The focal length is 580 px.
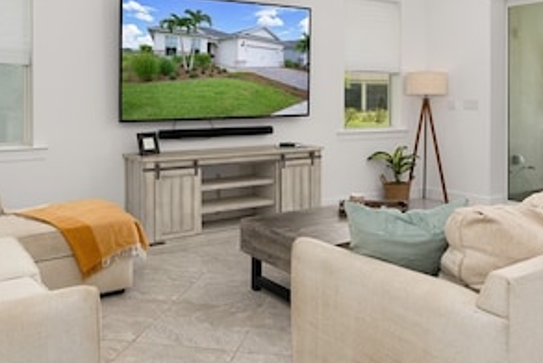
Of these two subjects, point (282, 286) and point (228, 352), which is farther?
point (282, 286)

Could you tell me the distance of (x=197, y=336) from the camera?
305 cm

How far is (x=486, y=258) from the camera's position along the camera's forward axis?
171 cm

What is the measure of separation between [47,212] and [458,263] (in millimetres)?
2664

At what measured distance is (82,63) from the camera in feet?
15.0

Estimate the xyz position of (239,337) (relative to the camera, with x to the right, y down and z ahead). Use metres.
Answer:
(-0.15, 0.76, 3.02)

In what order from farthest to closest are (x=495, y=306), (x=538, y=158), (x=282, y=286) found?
(x=538, y=158), (x=282, y=286), (x=495, y=306)

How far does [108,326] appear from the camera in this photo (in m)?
3.19

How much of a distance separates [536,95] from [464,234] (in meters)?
4.68

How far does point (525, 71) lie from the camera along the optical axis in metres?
5.87

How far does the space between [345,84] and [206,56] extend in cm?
180

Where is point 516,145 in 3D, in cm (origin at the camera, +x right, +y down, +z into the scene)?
(264, -40, 611)

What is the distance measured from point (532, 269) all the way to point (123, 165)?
3.85 metres

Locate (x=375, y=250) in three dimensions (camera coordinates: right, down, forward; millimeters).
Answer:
(354, 227, 1989)

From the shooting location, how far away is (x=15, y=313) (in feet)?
5.24

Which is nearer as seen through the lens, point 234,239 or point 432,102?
point 234,239

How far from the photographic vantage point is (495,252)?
1704mm

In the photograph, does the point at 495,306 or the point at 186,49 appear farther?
the point at 186,49

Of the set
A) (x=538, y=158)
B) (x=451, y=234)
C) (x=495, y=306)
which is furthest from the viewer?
(x=538, y=158)

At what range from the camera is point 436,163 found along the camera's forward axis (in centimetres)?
665

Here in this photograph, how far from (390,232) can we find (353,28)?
4.53 m

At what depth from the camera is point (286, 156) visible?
5.20m

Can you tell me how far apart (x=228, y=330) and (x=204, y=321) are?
0.19m
